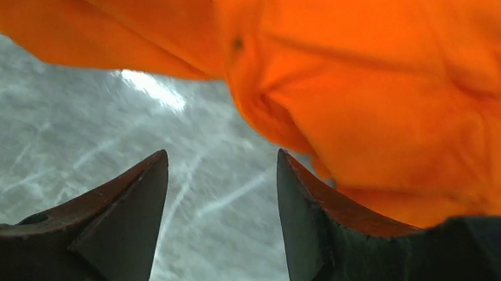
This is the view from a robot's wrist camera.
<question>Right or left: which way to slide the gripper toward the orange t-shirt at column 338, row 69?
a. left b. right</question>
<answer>b</answer>
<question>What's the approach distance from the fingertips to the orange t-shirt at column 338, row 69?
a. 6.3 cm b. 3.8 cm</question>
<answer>a</answer>
